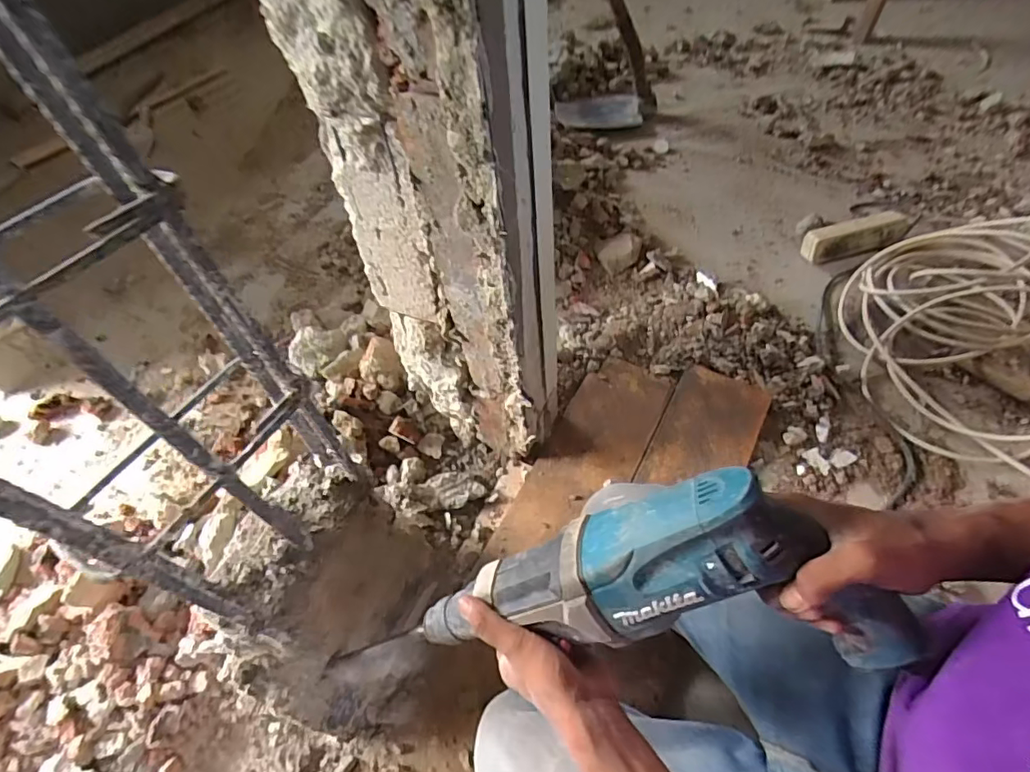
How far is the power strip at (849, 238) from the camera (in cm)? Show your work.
Edges: (799, 252), (914, 221)
True size: about 24.8 cm
Size in the image = sqrt((914 - 799)^2 + (252 - 221)^2) = 119 px
Focal length: about 530 px
Depth = focal length * true size / size in the image = 530 * 24.8 / 119 = 110.5 cm
